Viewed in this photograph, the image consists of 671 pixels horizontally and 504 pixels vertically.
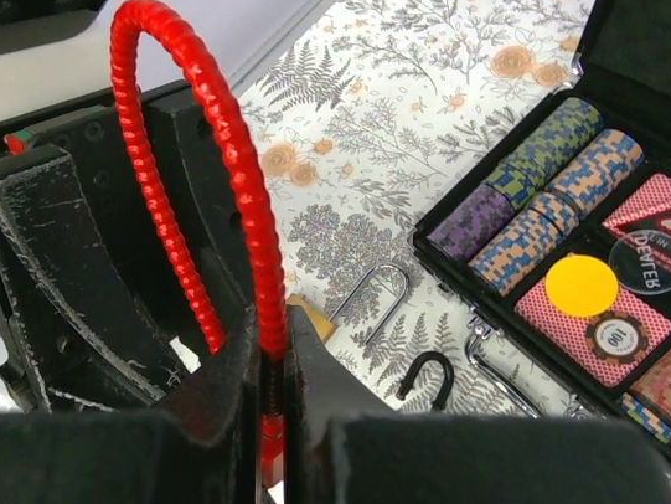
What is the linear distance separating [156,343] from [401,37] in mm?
565

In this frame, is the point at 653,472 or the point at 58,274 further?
the point at 58,274

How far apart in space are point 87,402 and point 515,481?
0.513ft

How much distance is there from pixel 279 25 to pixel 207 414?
29.97 inches

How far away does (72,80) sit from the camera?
0.460 feet

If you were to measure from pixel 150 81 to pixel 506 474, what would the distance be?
73.5 cm

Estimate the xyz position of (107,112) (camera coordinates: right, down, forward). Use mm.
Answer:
(-63, -38, 141)

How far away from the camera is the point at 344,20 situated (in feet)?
2.181

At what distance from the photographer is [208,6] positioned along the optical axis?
67.1 centimetres

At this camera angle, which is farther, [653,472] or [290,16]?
[290,16]

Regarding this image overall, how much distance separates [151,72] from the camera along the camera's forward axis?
0.672m

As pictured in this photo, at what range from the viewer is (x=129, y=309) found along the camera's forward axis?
142 millimetres

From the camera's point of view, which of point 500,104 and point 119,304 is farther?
point 500,104

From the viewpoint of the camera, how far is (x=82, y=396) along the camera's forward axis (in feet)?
0.517

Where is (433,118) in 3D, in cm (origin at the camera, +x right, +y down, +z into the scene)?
(9.9, -13.8, 57.0)

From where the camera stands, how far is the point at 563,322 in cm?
43.6

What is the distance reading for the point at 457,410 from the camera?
455 millimetres

